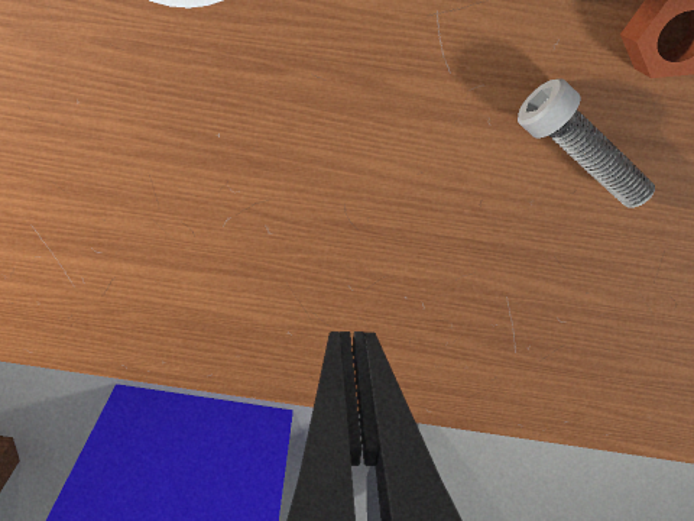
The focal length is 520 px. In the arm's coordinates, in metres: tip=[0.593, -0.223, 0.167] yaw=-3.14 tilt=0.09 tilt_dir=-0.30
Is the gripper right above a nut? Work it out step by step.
Nut: pixel (688, 49)
Spot straight below the gripper: (355, 74)
Offset right in the image ~ 0.172 m
Offset up in the image ~ 0.021 m
Image right, in the arm's axes = (cos(yaw), sin(yaw)) = (cos(-3.14), sin(-3.14)) = (-1.000, -0.002)
Image up, in the arm's axes = (-sin(yaw), cos(yaw)) = (0.002, -1.000)
Move = offset right * image right + offset up * image up = 0.172 * (-1.000, -0.002) + 0.021 * (0.002, -1.000) = (-0.172, -0.021) m
Target = tip + move = (0.593, -0.223) + (-0.172, -0.021) = (0.421, -0.244) m
Length of the move = sqrt((-0.172)**2 + (-0.021)**2) = 0.173 m
Lined up (within 0.02 m)? 0.173 >= 0.02, so no
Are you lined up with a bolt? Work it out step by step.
Bolt: pixel (583, 141)
Spot straight below the gripper: (355, 74)
Offset right in the image ~ 0.128 m
Offset up in the image ~ -0.026 m
Image right, in the arm's axes = (cos(yaw), sin(yaw)) = (cos(-3.14), sin(-3.14)) = (-1.000, -0.002)
Image up, in the arm's axes = (-sin(yaw), cos(yaw)) = (0.002, -1.000)
Move = offset right * image right + offset up * image up = 0.128 * (-1.000, -0.002) + (-0.026) * (0.002, -1.000) = (-0.128, 0.026) m
Target = tip + move = (0.593, -0.223) + (-0.128, 0.026) = (0.465, -0.197) m
Length of the move = sqrt((-0.128)**2 + 0.026**2) = 0.131 m
Lined up (within 0.02 m)? 0.131 >= 0.02, so no
